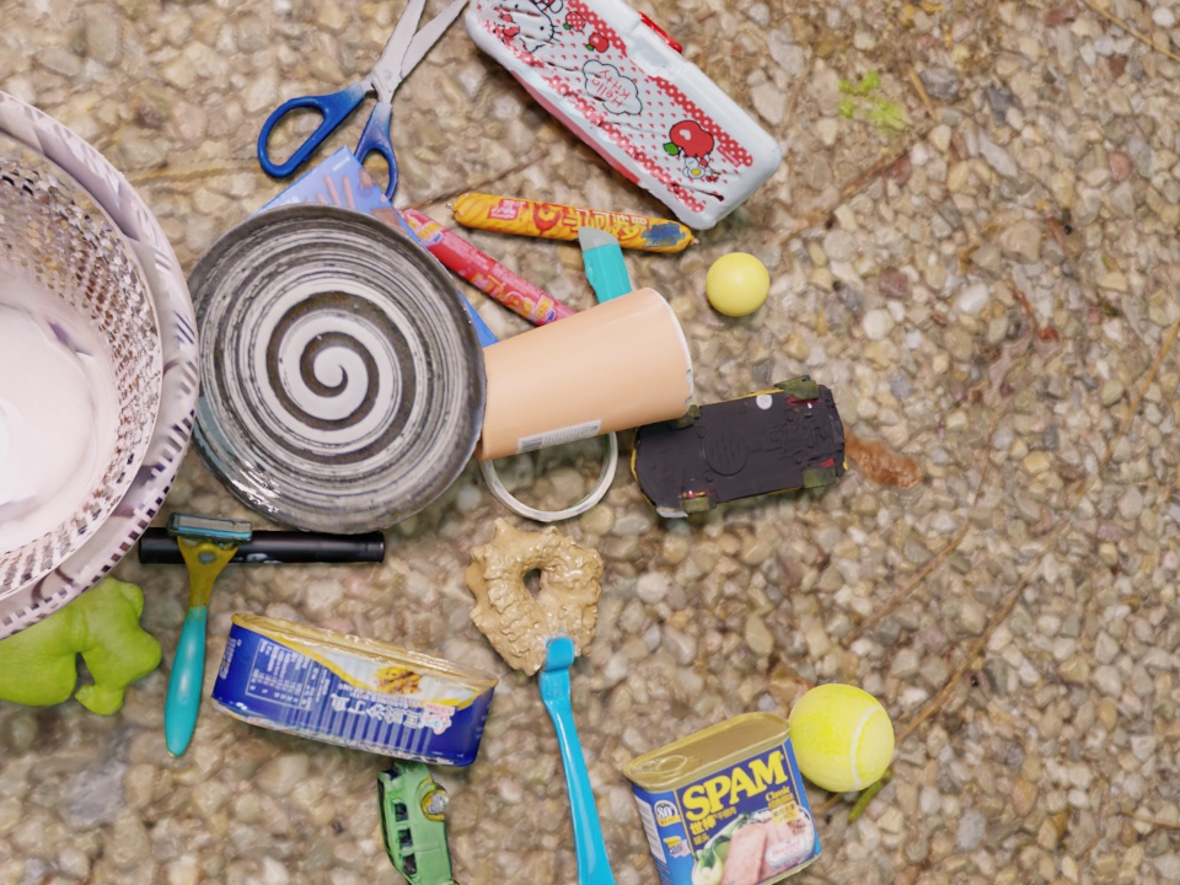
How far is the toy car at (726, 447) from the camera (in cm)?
70.4
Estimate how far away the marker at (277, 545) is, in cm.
62.3
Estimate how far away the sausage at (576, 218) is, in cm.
69.4
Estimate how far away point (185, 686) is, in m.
0.58
